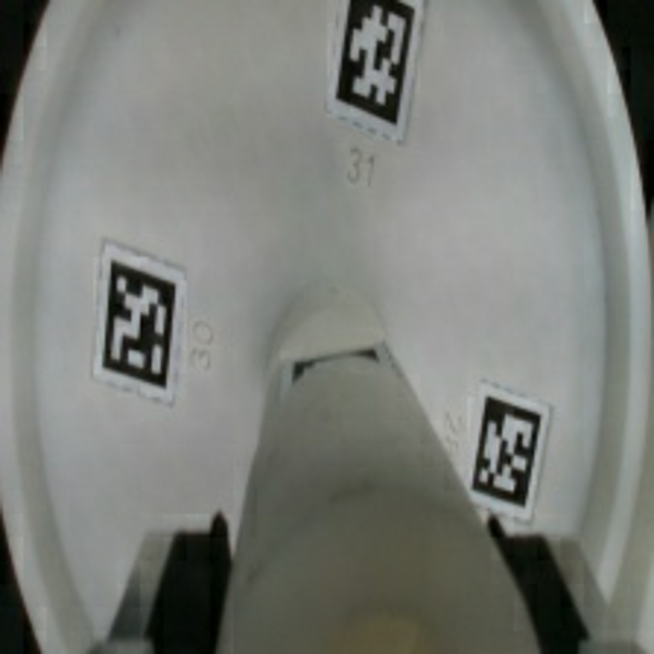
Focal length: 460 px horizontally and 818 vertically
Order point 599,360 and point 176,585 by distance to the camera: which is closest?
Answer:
Point 176,585 is in front.
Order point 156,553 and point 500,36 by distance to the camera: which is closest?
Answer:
Point 156,553 is in front.
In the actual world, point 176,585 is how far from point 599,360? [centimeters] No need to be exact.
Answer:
I'd say 15 cm.
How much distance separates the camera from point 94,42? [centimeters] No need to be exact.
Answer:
Somewhere near 13 cm.
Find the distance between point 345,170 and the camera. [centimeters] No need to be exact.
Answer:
Somewhere near 15 cm.
